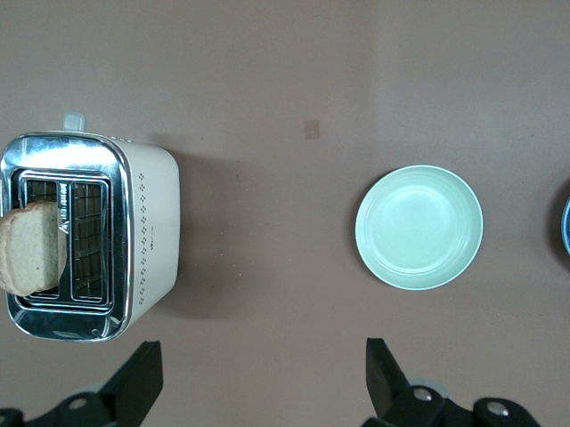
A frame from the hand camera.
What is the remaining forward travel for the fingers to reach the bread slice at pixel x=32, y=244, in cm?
Approximately 22.0 centimetres

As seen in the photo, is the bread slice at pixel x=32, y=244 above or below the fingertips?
Above

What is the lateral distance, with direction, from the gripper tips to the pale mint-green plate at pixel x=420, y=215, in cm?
22.2 centimetres right

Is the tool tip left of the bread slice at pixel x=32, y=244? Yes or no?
No

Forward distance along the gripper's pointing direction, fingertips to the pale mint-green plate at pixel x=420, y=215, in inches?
Approximately 15.3 inches

